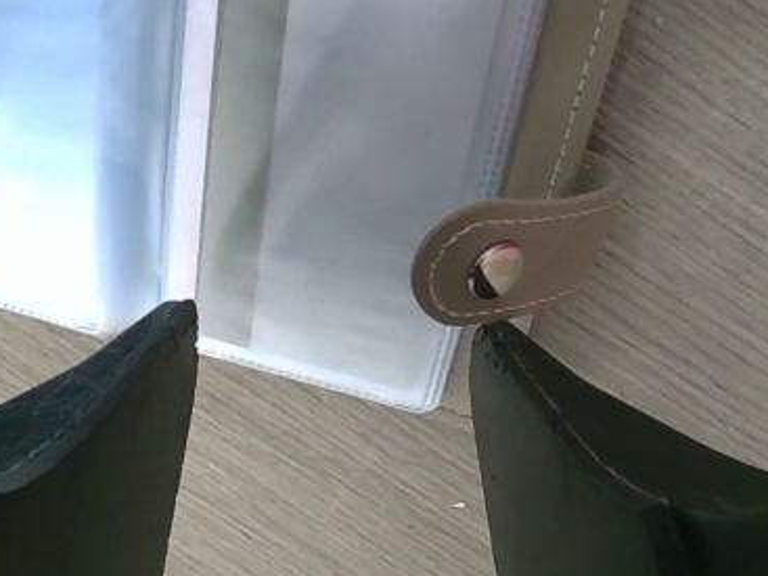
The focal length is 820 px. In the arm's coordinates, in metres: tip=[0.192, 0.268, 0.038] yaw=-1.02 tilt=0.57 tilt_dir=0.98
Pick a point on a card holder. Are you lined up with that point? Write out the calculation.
Card holder: pixel (273, 80)
Where the gripper would land: (347, 299)
Error right in the picture ≈ -0.014 m
Error up in the picture ≈ 0.043 m
Picture right, in the arm's axes = (cos(yaw), sin(yaw)) = (cos(-1.02), sin(-1.02)) = (0.523, -0.852)
Picture up, in the arm's axes = (-sin(yaw), cos(yaw)) = (0.852, 0.523)
Move = error right × picture right + error up × picture up = -0.014 × (0.523, -0.852) + 0.043 × (0.852, 0.523) = (0.029, 0.034) m
New position = tip + move = (0.192, 0.268) + (0.029, 0.034) = (0.221, 0.302) m
Distance to move = √(0.029² + 0.034²) = 0.045 m
Lined up (within 0.02 m)? 0.045 ≥ 0.02, so no
